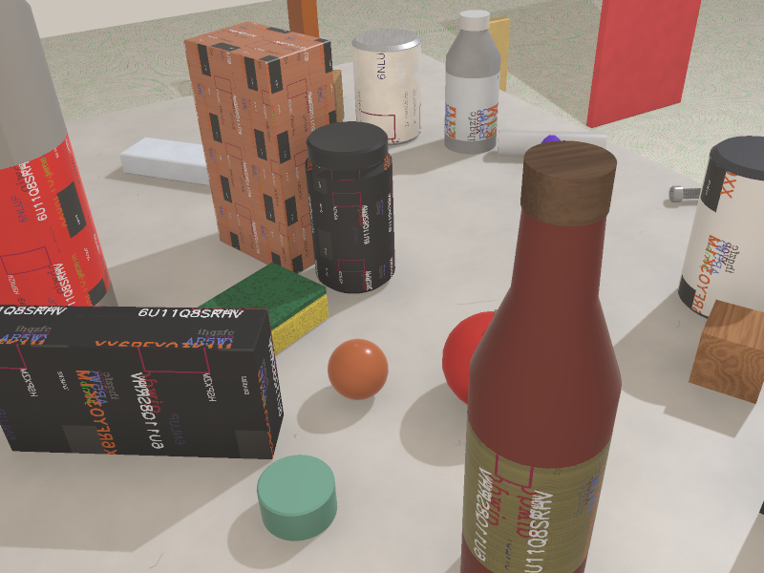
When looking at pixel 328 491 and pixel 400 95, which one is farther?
pixel 400 95

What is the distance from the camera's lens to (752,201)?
0.48 metres

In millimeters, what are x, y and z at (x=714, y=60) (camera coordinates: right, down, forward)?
(1662, -1128, 3674)

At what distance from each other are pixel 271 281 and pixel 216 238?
0.450ft

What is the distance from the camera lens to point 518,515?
30.3 cm

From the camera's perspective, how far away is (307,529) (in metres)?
0.39

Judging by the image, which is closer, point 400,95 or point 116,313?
point 116,313

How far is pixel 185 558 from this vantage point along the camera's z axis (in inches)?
15.36

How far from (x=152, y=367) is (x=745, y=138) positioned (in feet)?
1.38

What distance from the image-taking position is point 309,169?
0.54m

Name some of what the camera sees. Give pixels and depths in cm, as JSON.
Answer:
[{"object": "jar", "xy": [350, 205], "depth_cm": 53.5}, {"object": "block", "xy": [166, 160], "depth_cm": 75.4}]

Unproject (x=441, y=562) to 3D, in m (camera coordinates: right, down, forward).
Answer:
(0.031, 0.144, 0.383)

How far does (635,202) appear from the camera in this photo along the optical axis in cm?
69.4

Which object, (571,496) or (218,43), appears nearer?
(571,496)

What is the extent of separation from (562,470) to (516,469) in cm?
1.8

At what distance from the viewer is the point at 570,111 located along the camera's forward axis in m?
3.19

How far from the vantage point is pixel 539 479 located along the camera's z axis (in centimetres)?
28.8

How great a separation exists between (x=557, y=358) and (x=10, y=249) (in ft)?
1.17
